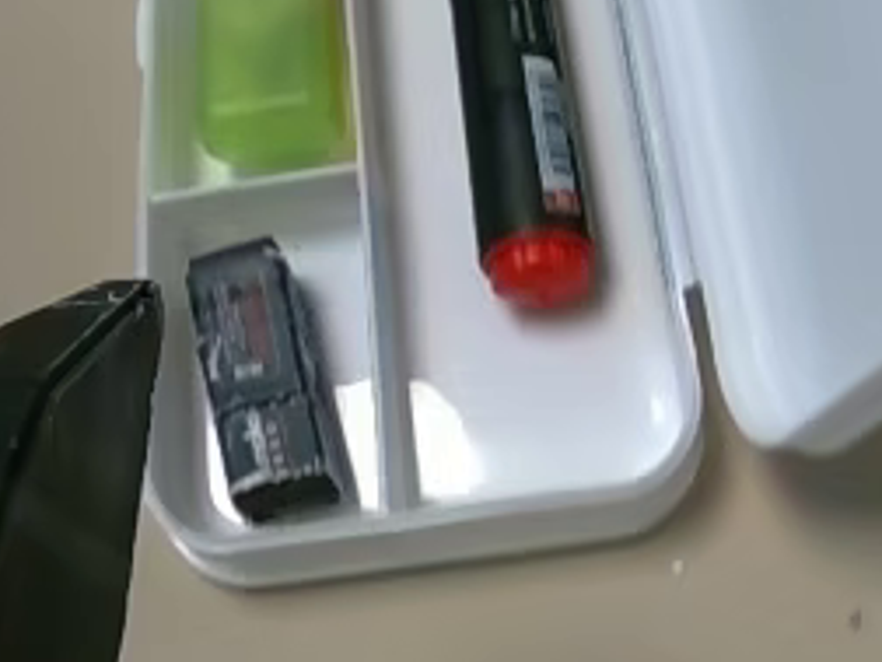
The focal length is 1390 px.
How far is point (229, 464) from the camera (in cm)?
20.9
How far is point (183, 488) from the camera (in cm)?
21.8
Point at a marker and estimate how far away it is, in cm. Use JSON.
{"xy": [526, 180], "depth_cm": 21.8}
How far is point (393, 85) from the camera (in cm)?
24.7
